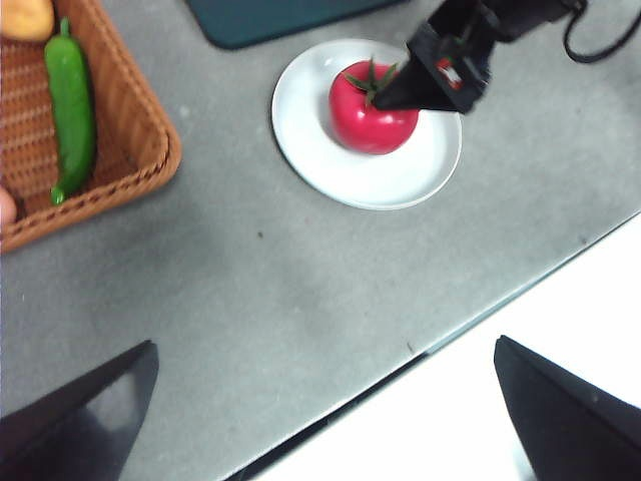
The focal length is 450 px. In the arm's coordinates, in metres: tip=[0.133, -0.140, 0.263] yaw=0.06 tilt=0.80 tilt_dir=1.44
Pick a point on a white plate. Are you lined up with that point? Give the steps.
White plate: pixel (399, 179)
Spot straight below the gripper: (268, 412)
Offset right in the picture: about 0.112 m
Offset up in the picture: about 0.209 m
Picture right, in the arm's axes = (cos(yaw), sin(yaw)) = (cos(0.06), sin(0.06)) = (0.998, 0.060)
Picture up, in the arm's axes = (-sin(yaw), cos(yaw)) = (-0.060, 0.998)
Move = offset right * picture right + offset up * picture up = 0.112 * (0.998, 0.060) + 0.209 * (-0.060, 0.998) = (0.099, 0.215) m
Target = tip + move = (0.133, -0.140) + (0.099, 0.215) = (0.232, 0.075) m
Length of the move = sqrt(0.099^2 + 0.215^2) = 0.237 m
Lined up (within 0.02 m)? 0.237 >= 0.02, so no
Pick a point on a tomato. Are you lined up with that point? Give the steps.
Tomato: pixel (366, 129)
Spot straight below the gripper: (268, 412)
Offset right in the picture: about 0.069 m
Offset up in the picture: about 0.228 m
Picture right, in the arm's axes = (cos(yaw), sin(yaw)) = (cos(0.06), sin(0.06)) = (0.998, 0.060)
Picture up, in the arm's axes = (-sin(yaw), cos(yaw)) = (-0.060, 0.998)
Move = offset right * picture right + offset up * picture up = 0.069 * (0.998, 0.060) + 0.228 * (-0.060, 0.998) = (0.055, 0.232) m
Target = tip + move = (0.133, -0.140) + (0.055, 0.232) = (0.188, 0.092) m
Length of the move = sqrt(0.055^2 + 0.232^2) = 0.238 m
Lined up (within 0.02 m)? 0.238 >= 0.02, so no
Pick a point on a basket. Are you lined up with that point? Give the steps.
Basket: pixel (138, 142)
Spot straight below the gripper: (268, 412)
Offset right in the picture: about -0.115 m
Offset up in the picture: about 0.193 m
Picture right, in the arm's axes = (cos(yaw), sin(yaw)) = (cos(0.06), sin(0.06)) = (0.998, 0.060)
Picture up, in the arm's axes = (-sin(yaw), cos(yaw)) = (-0.060, 0.998)
Move = offset right * picture right + offset up * picture up = -0.115 * (0.998, 0.060) + 0.193 * (-0.060, 0.998) = (-0.126, 0.186) m
Target = tip + move = (0.133, -0.140) + (-0.126, 0.186) = (0.007, 0.046) m
Length of the move = sqrt((-0.126)^2 + 0.186^2) = 0.225 m
Lined up (within 0.02 m)? 0.225 >= 0.02, so no
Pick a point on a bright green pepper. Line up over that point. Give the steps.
Bright green pepper: pixel (74, 119)
Spot straight below the gripper: (268, 412)
Offset right in the picture: about -0.164 m
Offset up in the picture: about 0.208 m
Picture right, in the arm's axes = (cos(yaw), sin(yaw)) = (cos(0.06), sin(0.06)) = (0.998, 0.060)
Picture up, in the arm's axes = (-sin(yaw), cos(yaw)) = (-0.060, 0.998)
Move = offset right * picture right + offset up * picture up = -0.164 * (0.998, 0.060) + 0.208 * (-0.060, 0.998) = (-0.176, 0.198) m
Target = tip + move = (0.133, -0.140) + (-0.176, 0.198) = (-0.043, 0.058) m
Length of the move = sqrt((-0.176)^2 + 0.198^2) = 0.265 m
Lined up already (within 0.02 m)? 0.265 >= 0.02, so no
